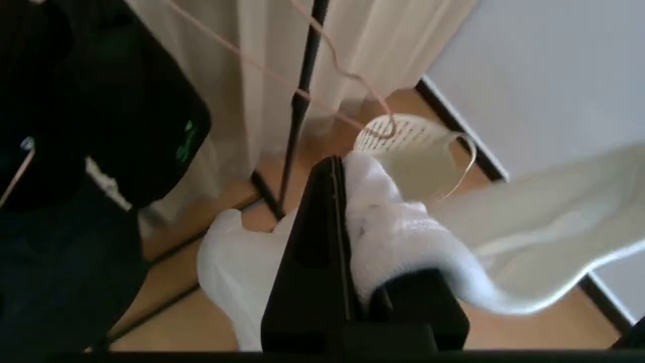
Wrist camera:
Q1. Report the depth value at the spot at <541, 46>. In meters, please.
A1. ~1.140 meters.

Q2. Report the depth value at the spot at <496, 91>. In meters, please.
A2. ~1.365 meters.

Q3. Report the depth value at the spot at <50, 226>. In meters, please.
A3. ~0.350 meters.

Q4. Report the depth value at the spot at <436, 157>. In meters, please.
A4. ~1.316 meters.

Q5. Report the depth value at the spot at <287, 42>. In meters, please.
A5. ~0.845 meters.

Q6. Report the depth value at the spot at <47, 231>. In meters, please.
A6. ~0.344 meters.

